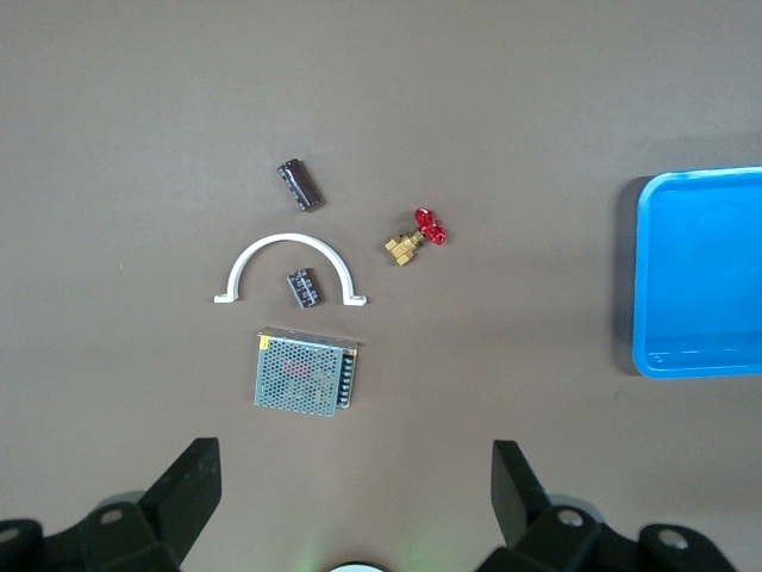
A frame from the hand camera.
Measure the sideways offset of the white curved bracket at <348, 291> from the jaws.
Left 3.8 cm
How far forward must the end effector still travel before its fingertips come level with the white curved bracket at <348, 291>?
~44.3 cm
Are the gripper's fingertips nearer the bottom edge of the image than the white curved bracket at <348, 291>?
Yes
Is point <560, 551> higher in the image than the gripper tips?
No
